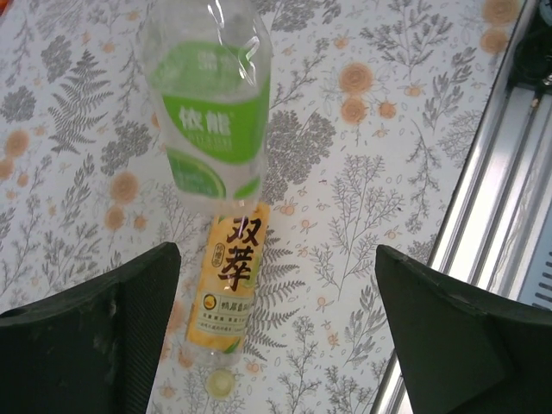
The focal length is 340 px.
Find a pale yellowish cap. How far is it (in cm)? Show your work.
Pixel: (220, 383)
Edges: (212, 395), (228, 371)
Size in pixels = sqrt((228 - 212)**2 + (395 - 371)**2) = 29 px
Real size ~ 3.4 cm
Depth = focal length * real size / size in pixels = 340 * 3.4 / 29 = 39.9 cm
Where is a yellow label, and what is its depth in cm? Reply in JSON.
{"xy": [231, 285], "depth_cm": 33.9}
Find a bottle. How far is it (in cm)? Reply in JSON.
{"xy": [211, 113], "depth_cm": 16.0}
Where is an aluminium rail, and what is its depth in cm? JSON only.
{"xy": [492, 216], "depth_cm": 35.8}
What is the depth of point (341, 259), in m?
0.381
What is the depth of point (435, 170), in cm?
37.6
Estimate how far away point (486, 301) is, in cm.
8.3
